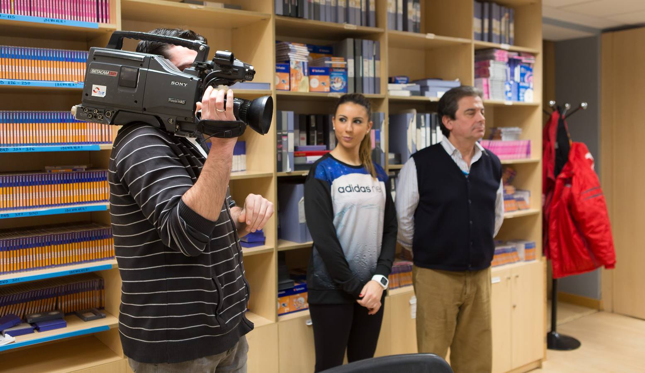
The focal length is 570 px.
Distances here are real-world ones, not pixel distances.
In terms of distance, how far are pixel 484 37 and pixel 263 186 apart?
6.04 feet

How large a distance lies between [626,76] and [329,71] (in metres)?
3.18

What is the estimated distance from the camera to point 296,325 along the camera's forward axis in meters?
2.77

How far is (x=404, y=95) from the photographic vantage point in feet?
10.3

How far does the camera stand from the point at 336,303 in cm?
243

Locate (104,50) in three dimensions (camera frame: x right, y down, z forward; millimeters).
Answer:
(-510, -319, 1324)

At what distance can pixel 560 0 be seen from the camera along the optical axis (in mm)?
3928

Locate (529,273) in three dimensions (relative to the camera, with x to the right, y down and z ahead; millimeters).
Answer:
(1390, 586, 3799)

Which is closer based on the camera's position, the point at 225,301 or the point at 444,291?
the point at 225,301

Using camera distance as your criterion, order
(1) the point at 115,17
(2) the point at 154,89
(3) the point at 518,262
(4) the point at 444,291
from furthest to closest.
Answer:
1. (3) the point at 518,262
2. (4) the point at 444,291
3. (1) the point at 115,17
4. (2) the point at 154,89

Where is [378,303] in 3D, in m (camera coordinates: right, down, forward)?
(0.24, 0.50, 2.44)

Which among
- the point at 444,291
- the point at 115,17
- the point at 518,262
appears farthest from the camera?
the point at 518,262

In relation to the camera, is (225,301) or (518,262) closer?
(225,301)

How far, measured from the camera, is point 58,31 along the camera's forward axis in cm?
219

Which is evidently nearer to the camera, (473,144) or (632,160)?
(473,144)

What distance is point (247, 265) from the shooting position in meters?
2.85

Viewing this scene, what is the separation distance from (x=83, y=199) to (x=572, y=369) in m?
3.33

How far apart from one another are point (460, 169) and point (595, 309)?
3.19 m

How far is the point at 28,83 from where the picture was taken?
80.1 inches

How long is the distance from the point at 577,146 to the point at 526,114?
54 cm

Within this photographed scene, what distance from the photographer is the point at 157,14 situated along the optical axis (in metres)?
2.47

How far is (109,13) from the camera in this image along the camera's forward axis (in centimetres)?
220

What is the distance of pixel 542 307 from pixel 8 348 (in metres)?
3.25
